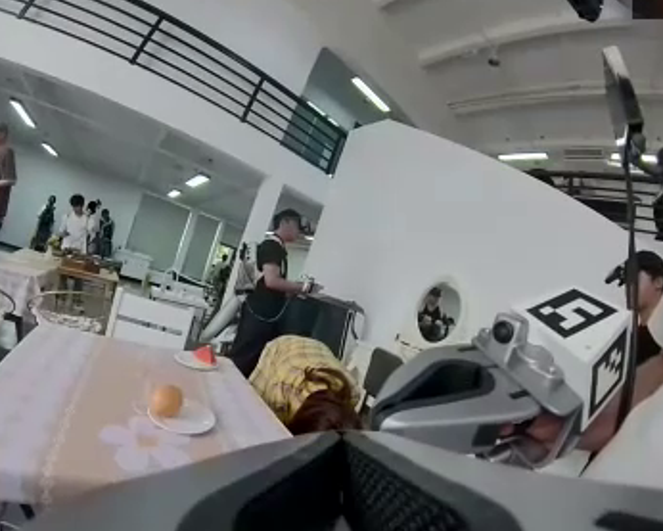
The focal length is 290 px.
Input: What's the depth of the spot at pixel (566,62) in this frame? I need it in m. Leave out the unit.
Output: 3.62
Input: What distance separates the spot at pixel (301,175) from the camera? I need it in m. Leave out the unit.
Output: 4.17
Input: Give a pixel on any orange food, and its distance along the optical axis in m.
Output: (167,403), 0.54 metres
